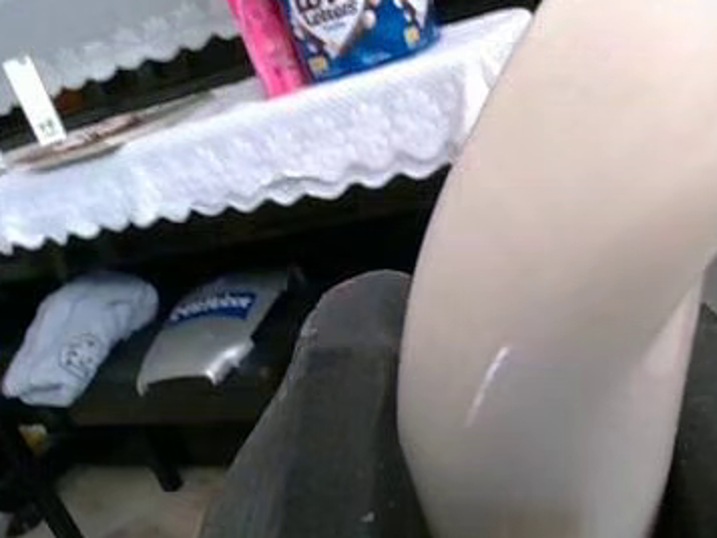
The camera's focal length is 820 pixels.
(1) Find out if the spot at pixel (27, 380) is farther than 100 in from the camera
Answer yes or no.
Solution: No
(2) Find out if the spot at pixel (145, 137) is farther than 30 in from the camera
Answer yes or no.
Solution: Yes
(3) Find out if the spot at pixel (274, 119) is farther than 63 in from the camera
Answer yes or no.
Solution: No
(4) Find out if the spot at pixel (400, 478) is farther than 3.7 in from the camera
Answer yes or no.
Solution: No
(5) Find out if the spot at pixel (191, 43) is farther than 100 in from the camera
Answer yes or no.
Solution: No
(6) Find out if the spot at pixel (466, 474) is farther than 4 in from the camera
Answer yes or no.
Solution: No
